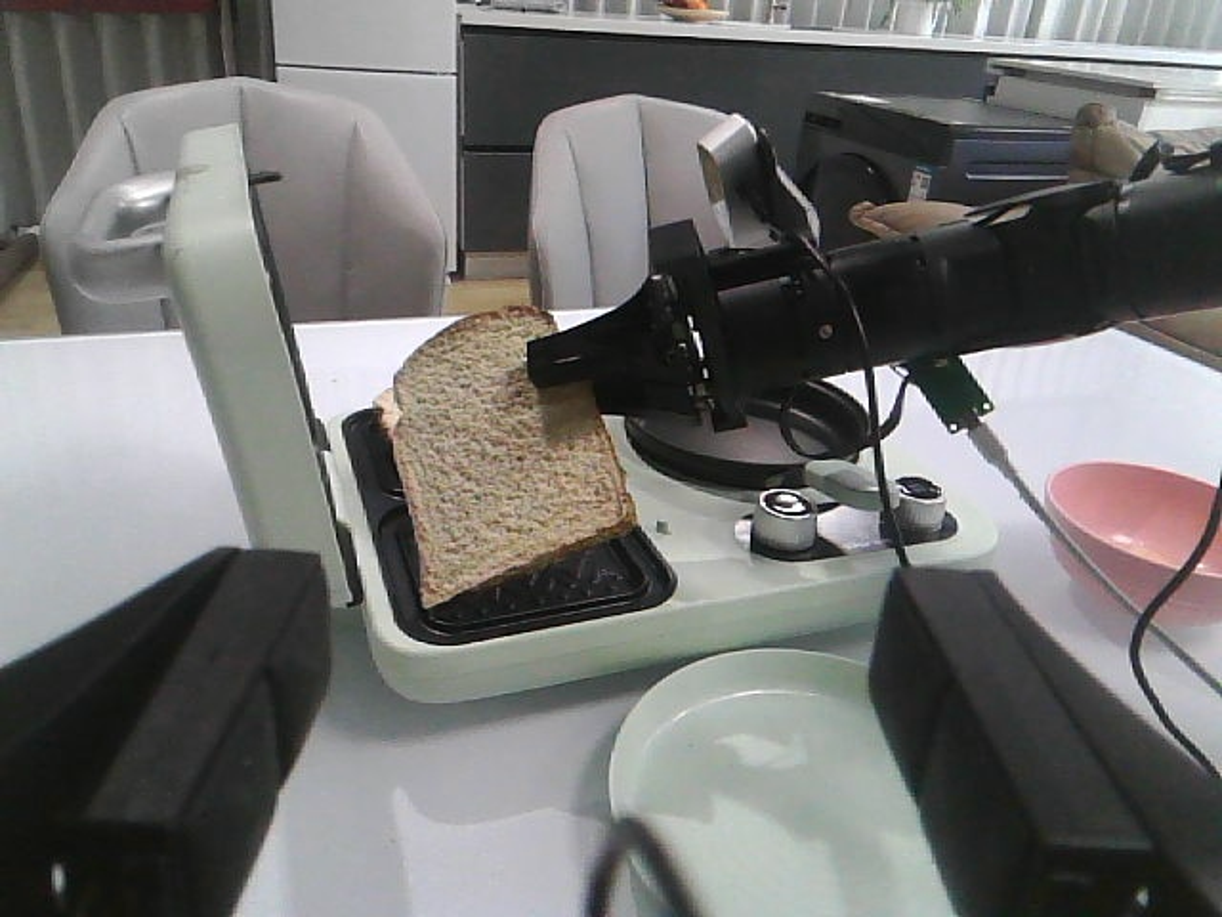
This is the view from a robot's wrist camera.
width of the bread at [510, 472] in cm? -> 9.6
